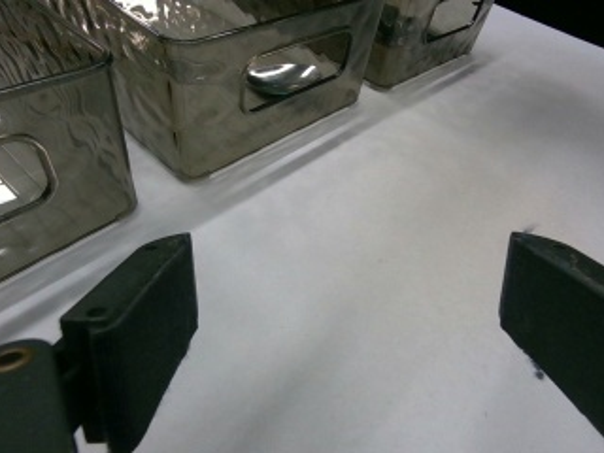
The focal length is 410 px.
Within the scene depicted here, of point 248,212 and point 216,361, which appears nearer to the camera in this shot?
point 216,361

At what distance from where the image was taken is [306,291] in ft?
0.605

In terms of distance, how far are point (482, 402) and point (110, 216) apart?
178mm

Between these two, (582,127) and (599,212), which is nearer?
(599,212)

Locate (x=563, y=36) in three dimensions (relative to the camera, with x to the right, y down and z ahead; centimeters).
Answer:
(30.3, -22.0, 46.0)

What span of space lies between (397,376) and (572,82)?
36.7 cm

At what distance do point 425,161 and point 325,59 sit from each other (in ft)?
0.308

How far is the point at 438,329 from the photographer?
17.9cm

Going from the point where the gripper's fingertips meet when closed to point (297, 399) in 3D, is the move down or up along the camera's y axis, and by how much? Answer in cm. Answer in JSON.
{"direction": "down", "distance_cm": 5.6}

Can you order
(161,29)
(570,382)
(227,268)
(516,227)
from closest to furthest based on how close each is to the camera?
(570,382)
(227,268)
(516,227)
(161,29)

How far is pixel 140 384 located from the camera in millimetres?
72

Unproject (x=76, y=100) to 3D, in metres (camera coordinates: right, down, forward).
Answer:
(-0.079, -0.044, 0.146)

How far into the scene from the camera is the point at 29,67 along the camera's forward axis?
21.2 cm

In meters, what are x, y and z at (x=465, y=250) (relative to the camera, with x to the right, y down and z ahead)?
(0.087, 0.013, 0.214)

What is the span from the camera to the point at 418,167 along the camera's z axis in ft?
0.842

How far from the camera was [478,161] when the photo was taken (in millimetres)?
270

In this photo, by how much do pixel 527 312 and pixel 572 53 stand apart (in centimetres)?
46.6

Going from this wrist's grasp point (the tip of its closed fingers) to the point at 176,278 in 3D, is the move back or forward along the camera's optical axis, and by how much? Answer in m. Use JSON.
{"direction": "back", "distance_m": 0.025}

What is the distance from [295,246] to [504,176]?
156mm

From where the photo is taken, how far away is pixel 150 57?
17.8 centimetres

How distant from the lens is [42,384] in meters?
0.057

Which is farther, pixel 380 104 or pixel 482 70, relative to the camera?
pixel 482 70

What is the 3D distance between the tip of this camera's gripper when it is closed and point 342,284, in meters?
0.079

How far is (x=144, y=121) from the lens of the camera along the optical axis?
213 millimetres

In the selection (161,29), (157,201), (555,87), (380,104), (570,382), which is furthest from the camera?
(555,87)

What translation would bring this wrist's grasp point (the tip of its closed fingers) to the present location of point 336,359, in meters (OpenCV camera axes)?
(0.000, 0.046, 0.051)

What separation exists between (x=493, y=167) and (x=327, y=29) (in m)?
0.141
